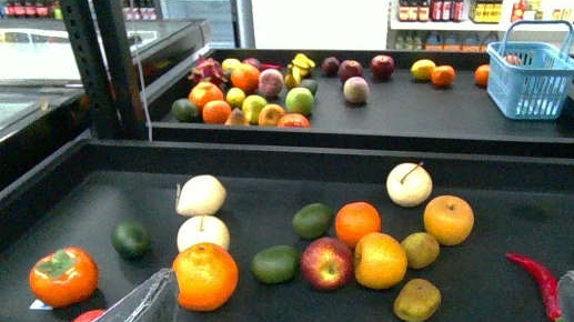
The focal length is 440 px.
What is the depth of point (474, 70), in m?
1.616
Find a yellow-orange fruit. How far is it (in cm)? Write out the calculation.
Location: (381, 261)
Endpoints: (380, 232), (380, 289)
Size in pixels = 289 - 232 = 57 px
True size: about 8.8 cm
Distance from the camera = focal length * true size / size in pixels = 440 * 8.8 / 57 = 67.9 cm
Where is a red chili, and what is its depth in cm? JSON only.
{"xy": [546, 283], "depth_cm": 66.8}
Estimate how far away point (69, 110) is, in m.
1.083
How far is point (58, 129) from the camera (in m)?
1.052
